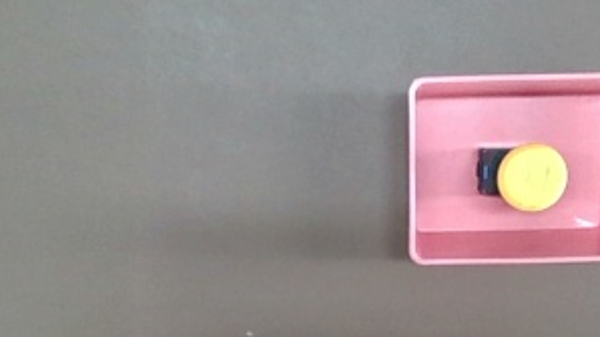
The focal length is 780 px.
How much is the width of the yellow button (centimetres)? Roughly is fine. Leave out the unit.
4
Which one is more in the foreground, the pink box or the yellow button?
yellow button
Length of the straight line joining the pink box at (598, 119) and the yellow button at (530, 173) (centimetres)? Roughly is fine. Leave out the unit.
10
